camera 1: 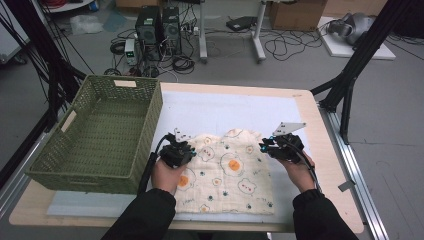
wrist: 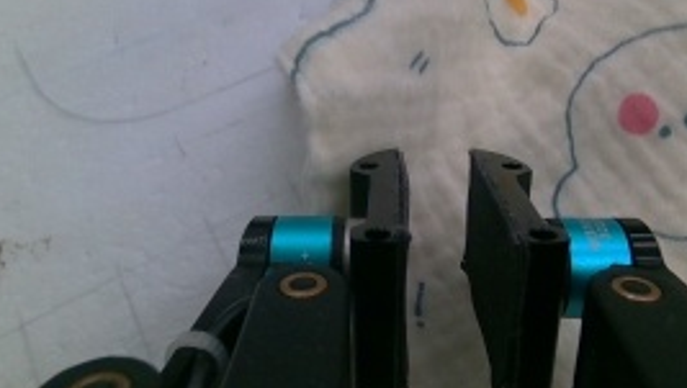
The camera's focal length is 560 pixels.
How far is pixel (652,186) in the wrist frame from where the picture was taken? 4.2in
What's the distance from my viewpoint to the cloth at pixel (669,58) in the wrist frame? 5.0in
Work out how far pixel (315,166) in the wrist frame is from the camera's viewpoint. 4.3in
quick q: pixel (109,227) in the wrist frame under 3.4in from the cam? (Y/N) N
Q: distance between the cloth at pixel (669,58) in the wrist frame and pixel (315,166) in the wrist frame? 3.5in
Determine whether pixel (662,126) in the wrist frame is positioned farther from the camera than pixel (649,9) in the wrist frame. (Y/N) N
